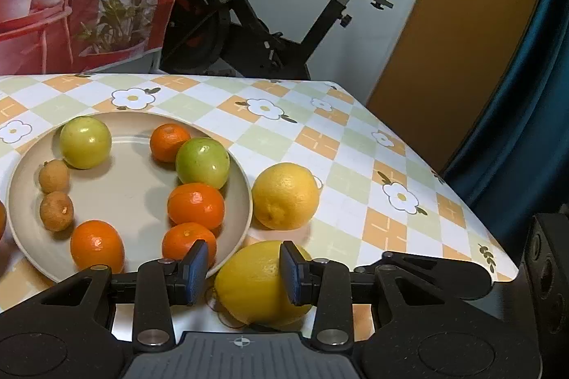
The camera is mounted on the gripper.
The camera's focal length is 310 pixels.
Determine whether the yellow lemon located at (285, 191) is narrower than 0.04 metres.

No

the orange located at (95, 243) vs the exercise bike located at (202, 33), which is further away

The exercise bike

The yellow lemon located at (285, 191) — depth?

0.233 metres

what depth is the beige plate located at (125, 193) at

0.244 metres

